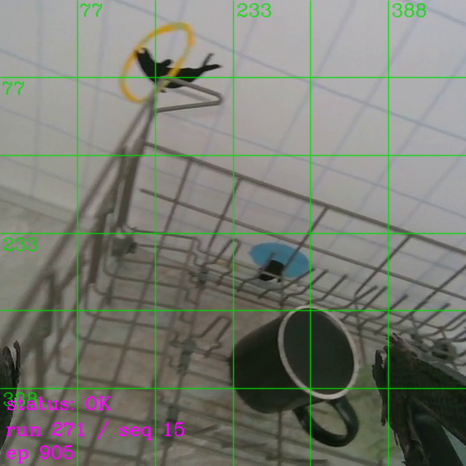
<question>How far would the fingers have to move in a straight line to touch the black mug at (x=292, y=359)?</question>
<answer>Around 24.5 cm</answer>
